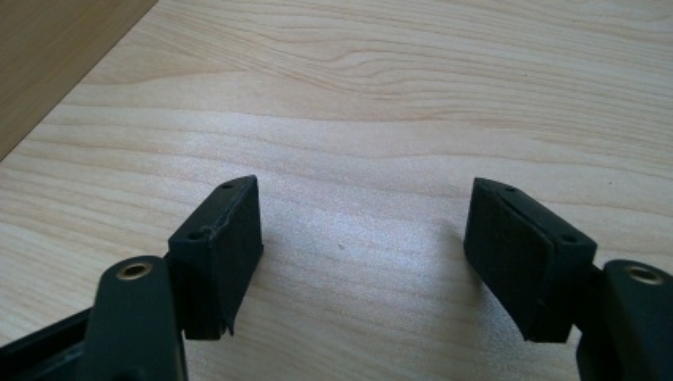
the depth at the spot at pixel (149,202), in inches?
4.4
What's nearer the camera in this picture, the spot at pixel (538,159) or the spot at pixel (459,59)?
spot at pixel (538,159)
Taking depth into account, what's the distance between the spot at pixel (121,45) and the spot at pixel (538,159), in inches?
6.9
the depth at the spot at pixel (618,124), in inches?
5.1
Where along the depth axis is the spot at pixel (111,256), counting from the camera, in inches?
4.1
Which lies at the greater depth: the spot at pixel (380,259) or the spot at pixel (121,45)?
spot at pixel (121,45)
